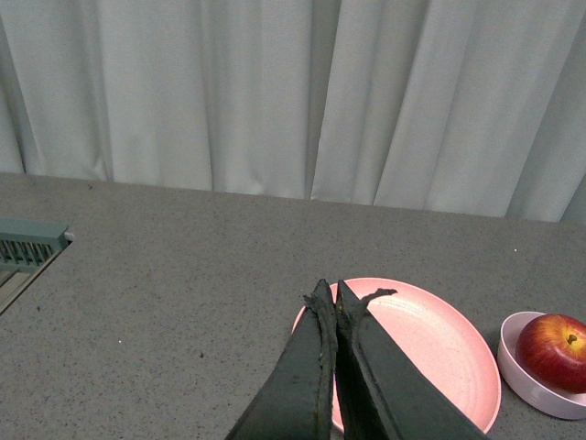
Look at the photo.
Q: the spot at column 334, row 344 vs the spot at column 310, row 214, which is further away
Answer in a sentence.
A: In terms of distance to the camera, between the spot at column 334, row 344 and the spot at column 310, row 214 the larger belongs to the spot at column 310, row 214.
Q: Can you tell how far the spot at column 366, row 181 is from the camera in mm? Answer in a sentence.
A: The camera sees the spot at column 366, row 181 at a depth of 711 mm.
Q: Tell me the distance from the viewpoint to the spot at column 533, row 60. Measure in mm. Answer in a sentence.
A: The spot at column 533, row 60 lies at roughly 570 mm from the camera.
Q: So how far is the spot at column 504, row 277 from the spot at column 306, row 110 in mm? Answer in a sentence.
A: The 3D distance between the spot at column 504, row 277 and the spot at column 306, row 110 comes to 427 mm.
